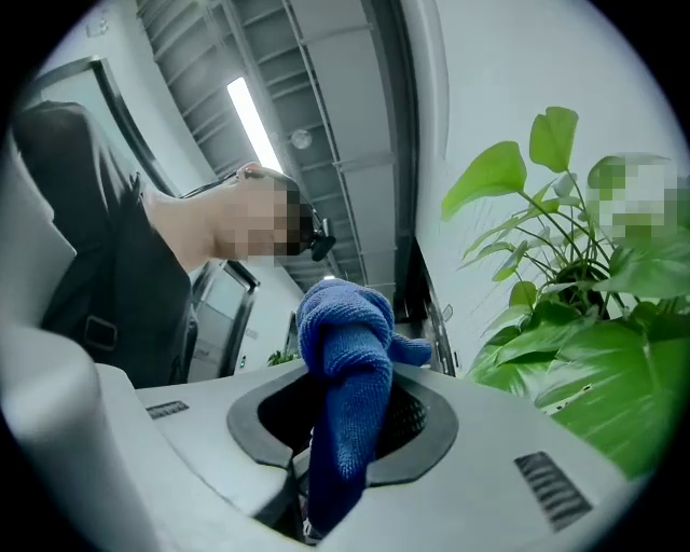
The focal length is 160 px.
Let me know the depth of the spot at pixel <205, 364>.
1.661 m

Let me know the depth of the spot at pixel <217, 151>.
1.594 m

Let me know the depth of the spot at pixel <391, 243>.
2.513 m

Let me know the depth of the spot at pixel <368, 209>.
2.047 m

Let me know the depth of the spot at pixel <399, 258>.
3.214 m

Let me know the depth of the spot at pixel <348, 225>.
2.723 m

